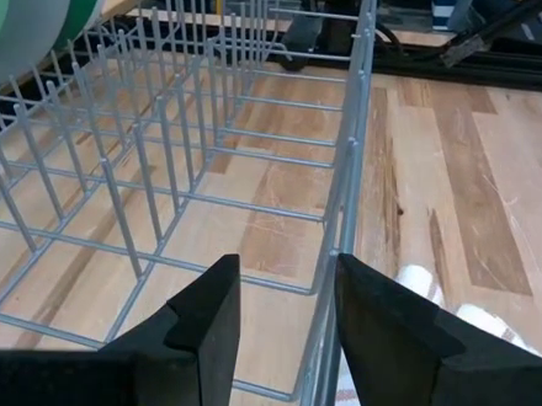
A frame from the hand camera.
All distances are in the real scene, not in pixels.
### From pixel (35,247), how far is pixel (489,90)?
57.8 centimeters.

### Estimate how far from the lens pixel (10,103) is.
44.3 centimeters.

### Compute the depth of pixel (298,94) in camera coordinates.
52.6 centimeters.

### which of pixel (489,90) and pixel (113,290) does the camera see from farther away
Pixel (489,90).

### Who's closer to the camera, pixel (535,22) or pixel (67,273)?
Pixel (67,273).

